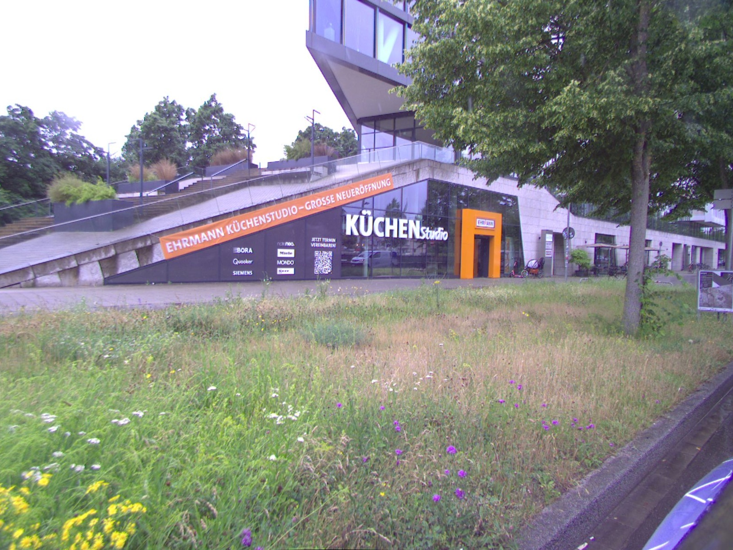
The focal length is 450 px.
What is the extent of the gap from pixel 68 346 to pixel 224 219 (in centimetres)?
1347

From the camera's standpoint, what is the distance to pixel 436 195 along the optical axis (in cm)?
4592

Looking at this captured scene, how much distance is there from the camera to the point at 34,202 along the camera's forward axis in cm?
3325

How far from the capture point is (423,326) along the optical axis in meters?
8.06

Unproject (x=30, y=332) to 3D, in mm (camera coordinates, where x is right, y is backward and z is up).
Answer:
(-4209, -5415, -701)

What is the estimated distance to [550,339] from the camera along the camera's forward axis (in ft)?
23.2

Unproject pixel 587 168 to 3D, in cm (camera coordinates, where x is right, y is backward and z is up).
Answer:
(384, -822, 179)

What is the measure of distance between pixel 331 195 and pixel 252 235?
4.40m

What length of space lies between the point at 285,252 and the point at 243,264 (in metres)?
2.00

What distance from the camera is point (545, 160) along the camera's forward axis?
989cm

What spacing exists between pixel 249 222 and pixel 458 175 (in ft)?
45.6

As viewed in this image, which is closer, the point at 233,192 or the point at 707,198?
the point at 707,198

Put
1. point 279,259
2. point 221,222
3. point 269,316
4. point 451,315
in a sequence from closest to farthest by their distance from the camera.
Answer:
point 269,316 → point 451,315 → point 221,222 → point 279,259

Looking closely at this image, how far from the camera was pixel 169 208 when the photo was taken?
19437mm

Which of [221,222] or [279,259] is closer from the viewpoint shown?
[221,222]

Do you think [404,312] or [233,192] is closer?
[404,312]

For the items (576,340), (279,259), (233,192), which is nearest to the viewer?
(576,340)

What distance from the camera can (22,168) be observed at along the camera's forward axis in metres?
33.4

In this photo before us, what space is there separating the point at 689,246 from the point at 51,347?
255ft

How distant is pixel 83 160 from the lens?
3889cm

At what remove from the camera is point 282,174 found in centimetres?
2322

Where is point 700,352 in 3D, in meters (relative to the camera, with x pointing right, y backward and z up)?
(4.69, -6.77, -1.05)

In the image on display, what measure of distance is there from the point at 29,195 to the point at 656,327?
42.6 m
